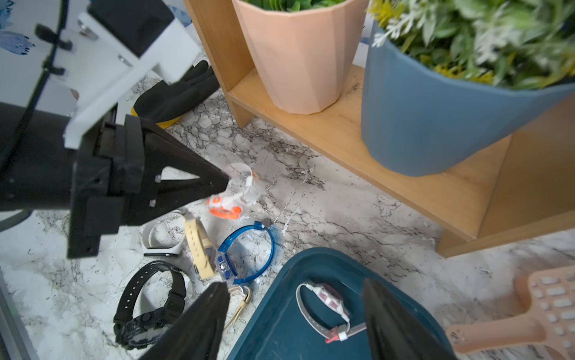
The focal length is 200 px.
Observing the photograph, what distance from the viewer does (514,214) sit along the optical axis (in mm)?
166

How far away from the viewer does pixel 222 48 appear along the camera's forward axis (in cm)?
26.2

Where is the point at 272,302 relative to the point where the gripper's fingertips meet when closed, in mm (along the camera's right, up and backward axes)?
(-17, -68, -112)

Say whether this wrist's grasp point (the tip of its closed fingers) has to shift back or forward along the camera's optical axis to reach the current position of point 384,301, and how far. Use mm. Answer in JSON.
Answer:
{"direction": "back", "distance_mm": 17}

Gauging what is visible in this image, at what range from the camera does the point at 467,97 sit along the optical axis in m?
0.115

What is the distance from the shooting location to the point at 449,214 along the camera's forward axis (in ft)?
0.662

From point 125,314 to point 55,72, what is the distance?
0.255m

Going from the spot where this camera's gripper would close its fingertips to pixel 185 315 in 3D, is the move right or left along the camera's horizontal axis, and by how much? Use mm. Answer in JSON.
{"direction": "left", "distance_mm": 37}

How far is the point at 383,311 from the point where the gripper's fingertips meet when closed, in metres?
0.040

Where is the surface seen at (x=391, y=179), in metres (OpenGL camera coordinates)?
(0.114, -0.001, -0.223)

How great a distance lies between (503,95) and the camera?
0.342 ft

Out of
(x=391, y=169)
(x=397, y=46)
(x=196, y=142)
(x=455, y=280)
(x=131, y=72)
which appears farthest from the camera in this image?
(x=196, y=142)

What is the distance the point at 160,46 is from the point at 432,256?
0.329m

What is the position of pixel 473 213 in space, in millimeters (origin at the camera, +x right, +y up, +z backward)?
(184, -33, -200)

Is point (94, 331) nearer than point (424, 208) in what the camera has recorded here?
No

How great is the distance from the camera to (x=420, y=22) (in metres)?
0.113

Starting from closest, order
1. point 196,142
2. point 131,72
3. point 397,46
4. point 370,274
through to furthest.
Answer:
1. point 131,72
2. point 397,46
3. point 370,274
4. point 196,142

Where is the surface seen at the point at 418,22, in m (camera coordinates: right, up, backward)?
(0.074, 0.083, -0.115)

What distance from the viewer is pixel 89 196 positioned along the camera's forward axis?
10.2 centimetres

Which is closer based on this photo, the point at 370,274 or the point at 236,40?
the point at 370,274

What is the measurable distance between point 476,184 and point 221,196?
260 mm

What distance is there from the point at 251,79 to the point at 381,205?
0.262 m

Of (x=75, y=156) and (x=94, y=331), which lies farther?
(x=94, y=331)

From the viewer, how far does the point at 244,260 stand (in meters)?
0.275

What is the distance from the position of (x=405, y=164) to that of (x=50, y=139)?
0.256 metres

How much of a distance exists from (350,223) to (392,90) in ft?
0.591

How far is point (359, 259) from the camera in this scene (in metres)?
0.261
